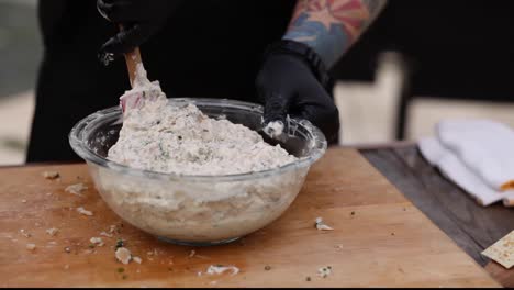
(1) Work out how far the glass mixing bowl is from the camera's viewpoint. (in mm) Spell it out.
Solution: Nine hundred seventy-one millimetres
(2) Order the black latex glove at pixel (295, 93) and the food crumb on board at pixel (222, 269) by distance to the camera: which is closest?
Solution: The food crumb on board
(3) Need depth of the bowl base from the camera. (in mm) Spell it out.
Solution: One thousand thirty-four millimetres
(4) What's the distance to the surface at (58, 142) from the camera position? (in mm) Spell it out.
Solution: One thousand four hundred sixteen millimetres
